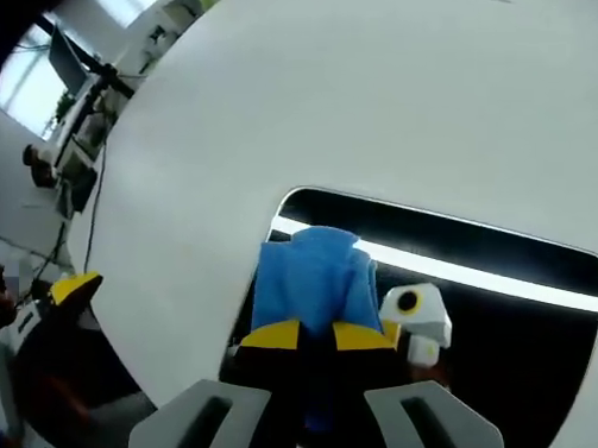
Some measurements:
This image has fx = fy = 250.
distance from point (365, 120) to the bunched blue cloth located at (312, 278): 12.4 cm
depth gap point (201, 321) vs the bunched blue cloth located at (312, 278): 6.4 cm
closest between point (249, 40) and point (365, 120): point (365, 120)
more distant of point (169, 336) / point (439, 74): point (169, 336)
Distance (point (226, 33), point (201, 321)): 45.8 cm
farther target (point (410, 341), point (226, 33)): point (226, 33)
point (249, 40) to point (169, 336) dist: 38.6 cm
